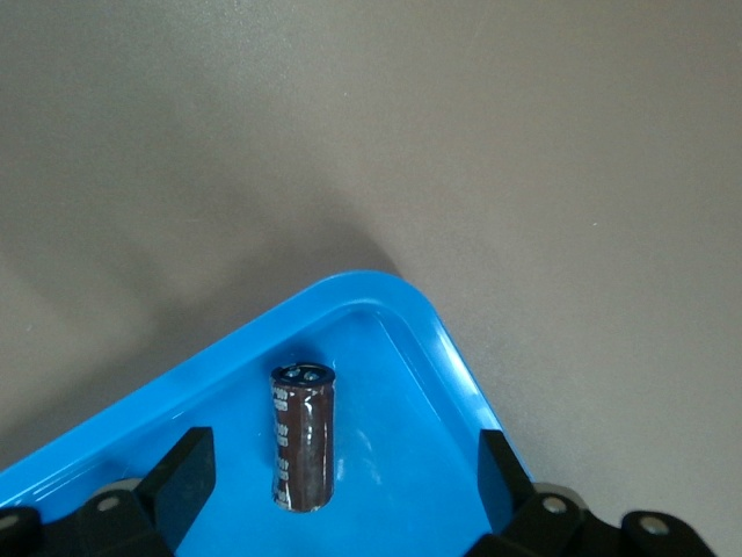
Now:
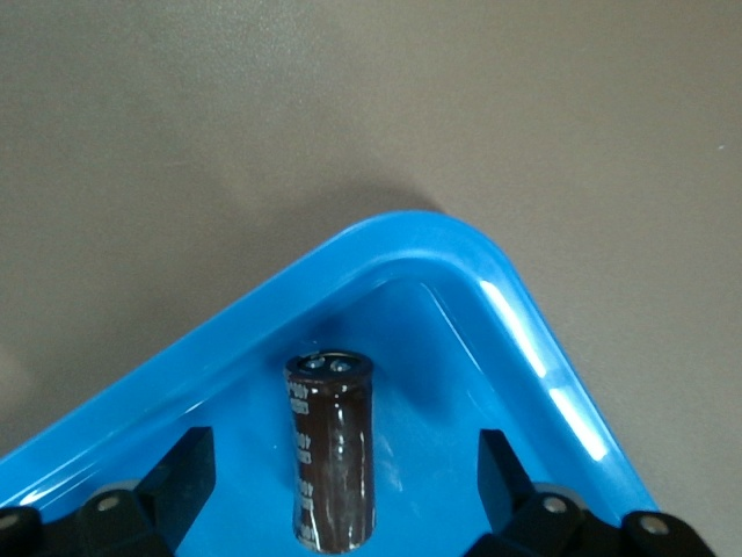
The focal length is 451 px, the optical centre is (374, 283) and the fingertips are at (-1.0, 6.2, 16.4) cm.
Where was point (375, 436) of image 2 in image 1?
[334, 427]
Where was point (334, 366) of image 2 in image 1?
[307, 376]
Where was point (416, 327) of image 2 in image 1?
[371, 348]
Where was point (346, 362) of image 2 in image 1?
[315, 373]
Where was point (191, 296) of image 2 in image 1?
[199, 320]
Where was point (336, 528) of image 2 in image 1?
[304, 493]
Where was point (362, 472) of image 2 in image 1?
[324, 453]
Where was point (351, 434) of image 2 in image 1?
[317, 425]
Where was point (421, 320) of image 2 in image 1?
[375, 343]
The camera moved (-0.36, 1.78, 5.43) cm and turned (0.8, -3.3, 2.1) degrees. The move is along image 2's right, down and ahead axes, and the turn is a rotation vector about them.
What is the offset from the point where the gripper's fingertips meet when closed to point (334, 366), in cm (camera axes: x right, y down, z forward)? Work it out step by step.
Match in image 1: (307, 376)
Lens distortion: small
With the camera's turn undone = (307, 376) rotated by (-0.8, 3.3, -2.1) degrees = (337, 384)
Shift in y = 384 − 366 = 18 px
Pixels from centre = 384 − 283 = 101 px
Depth = (focal length × move down − pixels from centre × move ahead) / shift = (451 × 1.78 − 101 × 5.43) / 18 = (802.78 − 548.43) / 18 = 254.35 / 18 = 14.1 cm
Right of the camera = (x − centre x) × depth / focal length = (334 − 374) × 14.1 / 451 = -1.3 cm
Down from the camera = (y − centre y) × depth / focal length = (366 − 283) × 14.1 / 451 = 2.6 cm
Offset = (right, down, depth) − fingertips = (-1.3, 2.6, 14.1) − (-1.0, 6.2, 16.4) = (-0.3, -3.6, -2.3) cm
Between the fingers? no
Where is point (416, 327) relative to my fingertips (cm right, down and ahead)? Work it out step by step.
Match in image 1: (371, 348)
Lens distortion: small
With the camera's turn undone = (371, 348) rotated by (-0.8, 3.3, -2.1) degrees = (400, 354)
Shift in y = 354 − 327 = 27 px
Pixels from centre = 354 − 283 = 71 px
Depth = (focal length × move down − pixels from centre × move ahead) / shift = (451 × 1.78 − 71 × 5.43) / 27 = (802.78 − 385.53) / 27 = 417.25 / 27 = 15.5 cm
Right of the camera = (x − centre x) × depth / focal length = (416 − 374) × 15.5 / 451 = 1.4 cm
Down from the camera = (y − centre y) × depth / focal length = (327 − 283) × 15.5 / 451 = 1.5 cm
Offset = (right, down, depth) − fingertips = (1.4, 1.5, 15.5) − (-1.0, 6.2, 16.4) = (2.4, -4.7, -0.9) cm
Between the fingers? no
